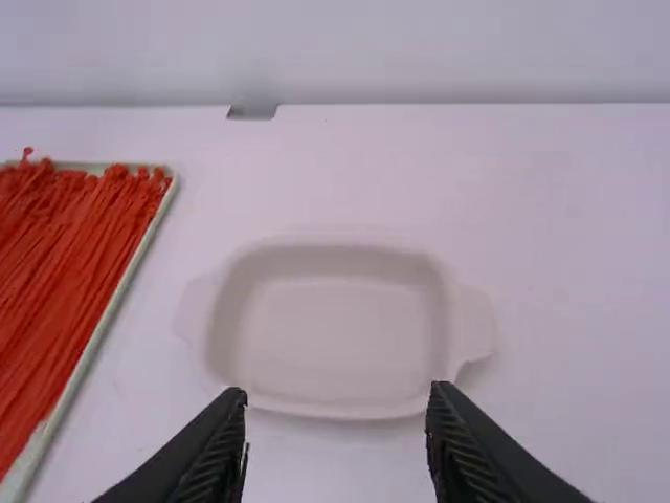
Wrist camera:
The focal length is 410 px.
Could you tell me how long the white dish at (336, 326) is in the real world? [cm] Number only.
=> 21.8
